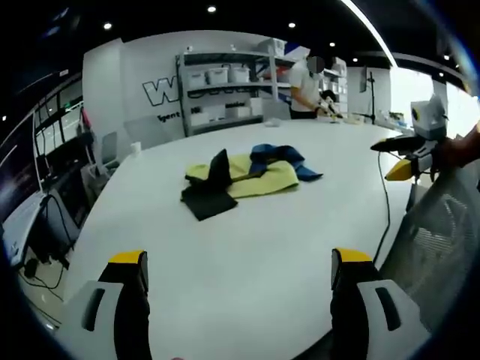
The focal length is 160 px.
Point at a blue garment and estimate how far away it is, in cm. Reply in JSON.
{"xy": [264, 153], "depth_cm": 45.4}
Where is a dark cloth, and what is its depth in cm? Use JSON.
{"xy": [207, 199], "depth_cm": 33.5}
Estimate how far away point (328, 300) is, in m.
0.125
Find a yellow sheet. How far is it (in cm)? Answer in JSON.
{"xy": [279, 178], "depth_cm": 38.3}
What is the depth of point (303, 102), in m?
1.402
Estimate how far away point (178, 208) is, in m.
0.320
